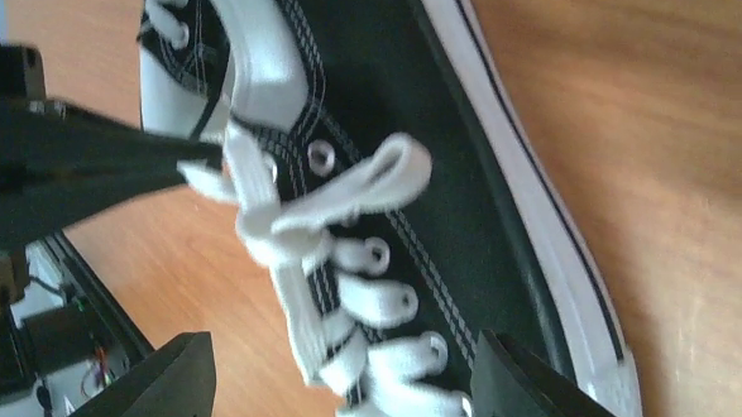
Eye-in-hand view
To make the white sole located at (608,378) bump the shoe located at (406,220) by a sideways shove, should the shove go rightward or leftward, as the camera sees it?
leftward
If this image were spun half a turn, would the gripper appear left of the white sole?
no
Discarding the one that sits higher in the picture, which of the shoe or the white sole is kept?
the white sole
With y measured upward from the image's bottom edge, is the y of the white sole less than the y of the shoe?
yes
